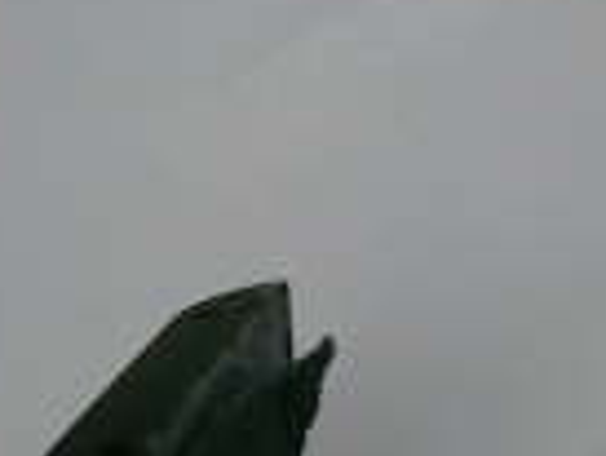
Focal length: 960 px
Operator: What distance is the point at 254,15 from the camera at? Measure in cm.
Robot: 26.9
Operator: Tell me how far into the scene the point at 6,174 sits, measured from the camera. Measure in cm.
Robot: 23.7
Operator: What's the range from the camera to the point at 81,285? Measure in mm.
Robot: 214
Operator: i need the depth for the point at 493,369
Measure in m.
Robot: 0.188
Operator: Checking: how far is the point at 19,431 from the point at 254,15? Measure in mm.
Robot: 129
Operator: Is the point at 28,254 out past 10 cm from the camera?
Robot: yes
